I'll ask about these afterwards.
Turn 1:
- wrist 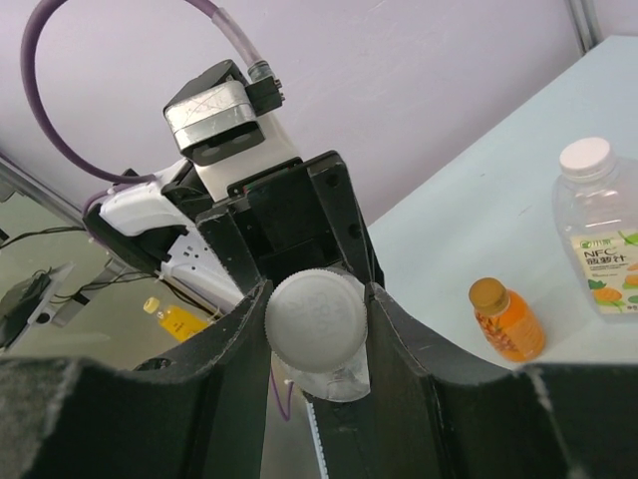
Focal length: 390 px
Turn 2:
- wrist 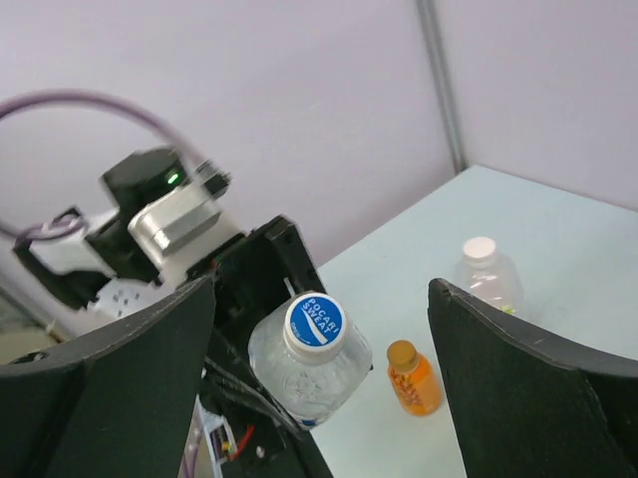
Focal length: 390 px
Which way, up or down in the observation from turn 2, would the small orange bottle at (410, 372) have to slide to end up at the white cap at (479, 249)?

up

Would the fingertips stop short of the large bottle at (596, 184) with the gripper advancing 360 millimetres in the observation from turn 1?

no

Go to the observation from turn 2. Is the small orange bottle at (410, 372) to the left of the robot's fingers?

no

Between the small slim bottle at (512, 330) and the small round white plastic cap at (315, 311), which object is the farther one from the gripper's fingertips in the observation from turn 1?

the small slim bottle

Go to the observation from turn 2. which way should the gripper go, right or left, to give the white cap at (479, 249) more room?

left

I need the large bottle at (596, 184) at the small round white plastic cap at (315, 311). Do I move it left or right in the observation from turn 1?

left

